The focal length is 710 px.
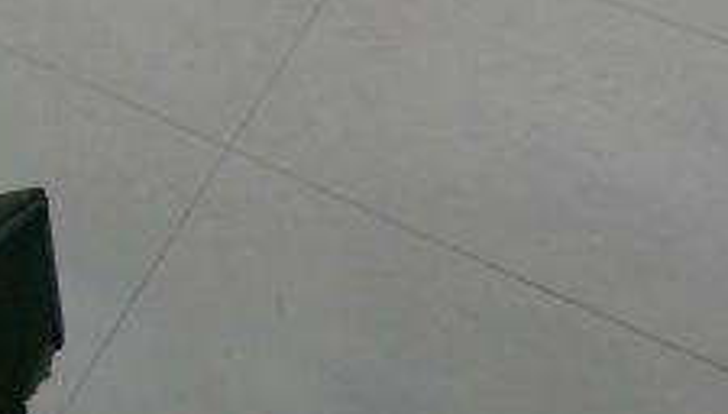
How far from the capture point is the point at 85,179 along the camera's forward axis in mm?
189

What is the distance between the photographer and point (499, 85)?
202 millimetres

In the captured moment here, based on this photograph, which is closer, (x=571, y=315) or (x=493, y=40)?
(x=571, y=315)

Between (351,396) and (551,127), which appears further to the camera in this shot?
(551,127)

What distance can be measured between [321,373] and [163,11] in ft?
0.39

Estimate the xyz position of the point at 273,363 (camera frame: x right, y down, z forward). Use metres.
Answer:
(-0.022, 0.038, 0.172)

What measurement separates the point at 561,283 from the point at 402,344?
0.04 metres

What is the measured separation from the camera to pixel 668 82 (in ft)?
0.67

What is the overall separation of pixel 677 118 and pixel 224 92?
128mm

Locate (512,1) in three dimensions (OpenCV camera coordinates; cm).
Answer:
(4.5, -6.3, 21.3)

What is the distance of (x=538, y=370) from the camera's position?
0.17 metres

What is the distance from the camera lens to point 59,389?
0.17m

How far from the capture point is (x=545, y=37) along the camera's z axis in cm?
20.8

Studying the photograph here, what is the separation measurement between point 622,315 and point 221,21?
0.457 ft

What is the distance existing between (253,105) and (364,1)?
48mm

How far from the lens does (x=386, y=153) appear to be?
193mm

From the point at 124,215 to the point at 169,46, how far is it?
5.4 centimetres

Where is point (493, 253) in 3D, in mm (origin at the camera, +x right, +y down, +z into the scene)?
(33, 12, 183)

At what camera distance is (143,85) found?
0.659ft

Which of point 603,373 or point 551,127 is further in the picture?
point 551,127

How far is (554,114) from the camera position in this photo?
199 millimetres
